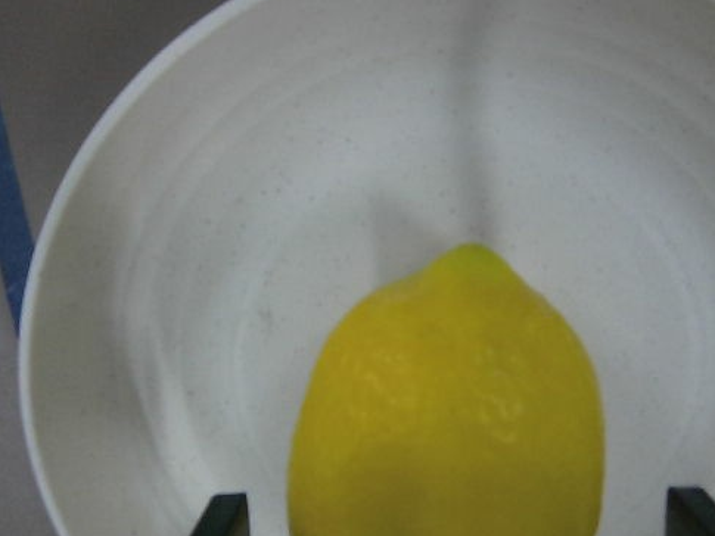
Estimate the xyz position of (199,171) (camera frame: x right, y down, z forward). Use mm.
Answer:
(-36, -22, 158)

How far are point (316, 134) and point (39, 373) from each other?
81 mm

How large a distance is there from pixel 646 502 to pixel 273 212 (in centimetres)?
12.2

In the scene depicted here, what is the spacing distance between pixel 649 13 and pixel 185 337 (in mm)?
129

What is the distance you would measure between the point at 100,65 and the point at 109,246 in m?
0.043

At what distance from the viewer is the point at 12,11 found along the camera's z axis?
161mm

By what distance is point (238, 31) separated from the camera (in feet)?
0.442

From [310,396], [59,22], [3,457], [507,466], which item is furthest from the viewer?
[3,457]

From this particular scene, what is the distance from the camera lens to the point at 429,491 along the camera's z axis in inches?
4.54

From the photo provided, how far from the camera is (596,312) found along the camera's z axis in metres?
0.165

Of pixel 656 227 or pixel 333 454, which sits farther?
pixel 656 227

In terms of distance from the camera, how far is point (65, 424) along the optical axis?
0.163 meters

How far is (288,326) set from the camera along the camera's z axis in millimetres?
172

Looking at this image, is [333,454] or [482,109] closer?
[333,454]

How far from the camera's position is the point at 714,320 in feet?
0.533

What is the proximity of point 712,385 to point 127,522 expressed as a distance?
0.491 feet

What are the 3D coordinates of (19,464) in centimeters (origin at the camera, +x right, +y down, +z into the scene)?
(-9.2, 5.4, 19.4)

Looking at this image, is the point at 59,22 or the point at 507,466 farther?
the point at 59,22

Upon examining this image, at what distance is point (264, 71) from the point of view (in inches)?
5.78

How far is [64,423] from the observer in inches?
6.41

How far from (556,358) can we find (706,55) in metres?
0.072

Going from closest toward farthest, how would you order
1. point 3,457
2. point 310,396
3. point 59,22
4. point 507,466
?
point 507,466 < point 310,396 < point 59,22 < point 3,457

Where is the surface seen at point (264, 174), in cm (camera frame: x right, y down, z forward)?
(-2.1, -2.2, 16.1)
